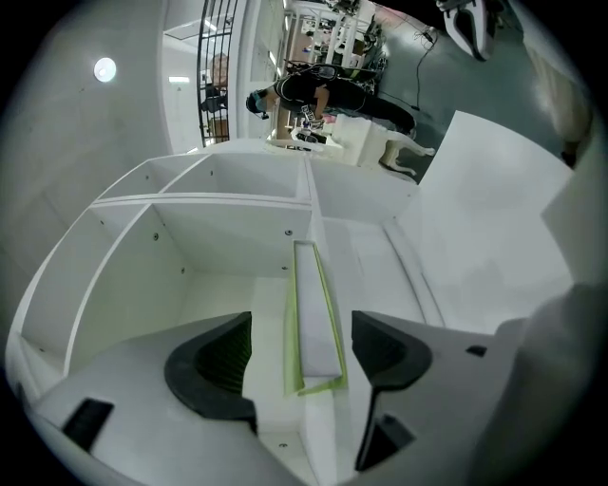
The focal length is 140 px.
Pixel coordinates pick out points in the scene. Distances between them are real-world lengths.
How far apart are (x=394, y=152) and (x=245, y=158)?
1.348 m

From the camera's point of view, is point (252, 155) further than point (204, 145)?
No

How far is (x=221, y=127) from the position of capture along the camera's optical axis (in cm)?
277.1

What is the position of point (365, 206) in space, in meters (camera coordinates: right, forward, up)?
(0.269, 0.595, 0.158)

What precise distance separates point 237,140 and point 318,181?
1.690 metres

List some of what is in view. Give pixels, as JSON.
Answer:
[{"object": "flat green-covered book", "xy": [318, 323]}]

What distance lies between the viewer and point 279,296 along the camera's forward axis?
14.14 inches

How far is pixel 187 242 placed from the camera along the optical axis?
0.267 m

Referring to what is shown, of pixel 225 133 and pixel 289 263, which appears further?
pixel 225 133

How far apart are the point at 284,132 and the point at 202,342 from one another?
6.257 metres

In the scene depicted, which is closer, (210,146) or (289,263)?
(289,263)

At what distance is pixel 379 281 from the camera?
1.508 ft

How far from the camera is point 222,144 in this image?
1336 millimetres

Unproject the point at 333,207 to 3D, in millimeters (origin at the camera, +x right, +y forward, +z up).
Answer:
(127, 597, 149)

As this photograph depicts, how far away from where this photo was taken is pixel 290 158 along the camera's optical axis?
0.419 meters

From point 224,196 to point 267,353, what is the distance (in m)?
0.333

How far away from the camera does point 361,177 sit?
1.621 feet

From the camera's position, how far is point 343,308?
0.383m
